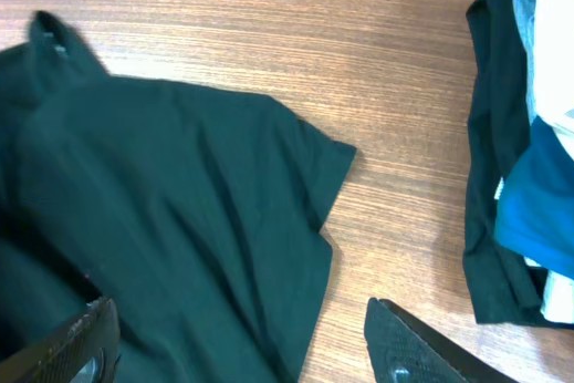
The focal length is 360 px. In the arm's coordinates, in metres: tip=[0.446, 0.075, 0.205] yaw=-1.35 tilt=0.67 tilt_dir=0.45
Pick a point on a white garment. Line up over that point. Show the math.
White garment: pixel (571, 4)
Where the gripper would land: (296, 280)
Offset right in the image ≈ 0.151 m
Offset up in the image ≈ 0.143 m
Image right, in the arm's axes = (cos(yaw), sin(yaw)) = (cos(-1.35), sin(-1.35)) = (0.219, -0.976)
Image up, in the arm's axes = (-sin(yaw), cos(yaw)) = (0.976, 0.219)
Move = offset right · image right + offset up · image up = 0.151 · (0.219, -0.976) + 0.143 · (0.976, 0.219) = (0.173, -0.116) m
Target = tip + move = (0.446, 0.075) + (0.173, -0.116) = (0.619, -0.041) m
Length of the move = √(0.173² + (-0.116)²) = 0.208 m
Lined up before the move (within 0.02 m)? 0.208 ≥ 0.02, so no
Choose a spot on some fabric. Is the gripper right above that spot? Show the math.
Fabric: pixel (138, 190)
Where the gripper would land: (296, 280)
Offset right in the image ≈ -0.147 m
Offset up in the image ≈ 0.080 m
Image right, in the arm's axes = (cos(yaw), sin(yaw)) = (cos(-1.35), sin(-1.35)) = (0.219, -0.976)
Image up, in the arm's axes = (-sin(yaw), cos(yaw)) = (0.976, 0.219)
Move = offset right · image right + offset up · image up = -0.147 · (0.219, -0.976) + 0.080 · (0.976, 0.219) = (0.046, 0.161) m
Target = tip + move = (0.446, 0.075) + (0.046, 0.161) = (0.492, 0.236) m
Length of the move = √(0.046² + 0.161²) = 0.167 m
Lined up (within 0.02 m)? 0.167 ≥ 0.02, so no
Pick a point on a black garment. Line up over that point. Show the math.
Black garment: pixel (504, 283)
Where the gripper would land: (296, 280)
Offset right in the image ≈ 0.142 m
Offset up in the image ≈ 0.000 m
Image right, in the arm's axes = (cos(yaw), sin(yaw)) = (cos(-1.35), sin(-1.35)) = (0.219, -0.976)
Image up, in the arm's axes = (-sin(yaw), cos(yaw)) = (0.976, 0.219)
Move = offset right · image right + offset up · image up = 0.142 · (0.219, -0.976) + 0.000 · (0.976, 0.219) = (0.031, -0.139) m
Target = tip + move = (0.446, 0.075) + (0.031, -0.139) = (0.477, -0.064) m
Length of the move = √(0.031² + (-0.139)²) = 0.142 m
Lined up before the move (within 0.02 m)? 0.142 ≥ 0.02, so no
